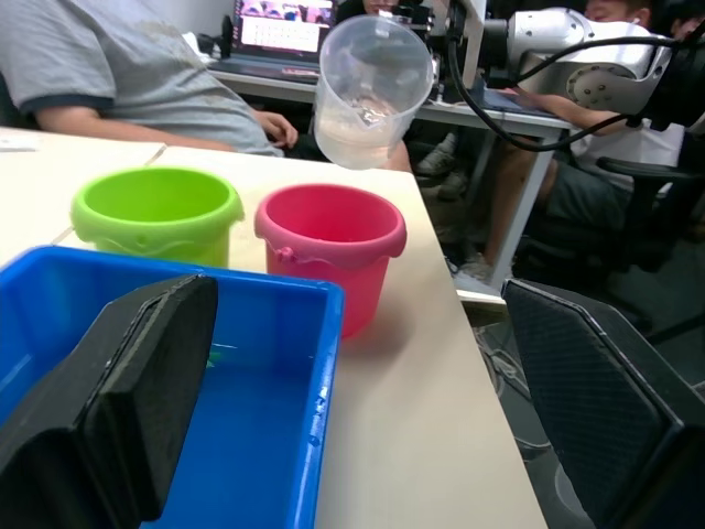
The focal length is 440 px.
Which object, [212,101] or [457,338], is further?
[212,101]

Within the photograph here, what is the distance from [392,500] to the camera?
243mm

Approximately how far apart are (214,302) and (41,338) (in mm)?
231

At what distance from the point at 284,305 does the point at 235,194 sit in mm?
114

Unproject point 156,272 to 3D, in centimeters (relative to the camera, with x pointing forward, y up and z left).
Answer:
(28.4, -0.6, 12.8)

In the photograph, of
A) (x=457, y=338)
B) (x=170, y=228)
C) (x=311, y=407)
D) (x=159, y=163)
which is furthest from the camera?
(x=159, y=163)

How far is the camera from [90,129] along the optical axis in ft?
2.627

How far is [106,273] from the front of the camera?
0.935ft

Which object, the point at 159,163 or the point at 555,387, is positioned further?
the point at 159,163

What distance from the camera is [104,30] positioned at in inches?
31.35

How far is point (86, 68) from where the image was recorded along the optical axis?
0.802 metres

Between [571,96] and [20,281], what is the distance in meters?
0.423

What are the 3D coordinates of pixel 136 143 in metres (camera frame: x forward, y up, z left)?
(0.769, 0.216, 0.384)

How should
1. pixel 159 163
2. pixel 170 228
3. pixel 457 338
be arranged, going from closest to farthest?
pixel 170 228
pixel 457 338
pixel 159 163

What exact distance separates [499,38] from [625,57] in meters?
0.097

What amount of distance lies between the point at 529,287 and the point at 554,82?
338 millimetres

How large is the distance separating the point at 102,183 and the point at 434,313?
30.1 centimetres

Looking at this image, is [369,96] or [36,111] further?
[36,111]

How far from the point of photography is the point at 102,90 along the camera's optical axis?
812 millimetres

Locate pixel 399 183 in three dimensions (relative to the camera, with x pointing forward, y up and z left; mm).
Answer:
(707, 132, -80)

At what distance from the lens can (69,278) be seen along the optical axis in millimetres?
277

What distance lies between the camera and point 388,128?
36.9 cm

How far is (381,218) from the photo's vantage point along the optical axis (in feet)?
1.299
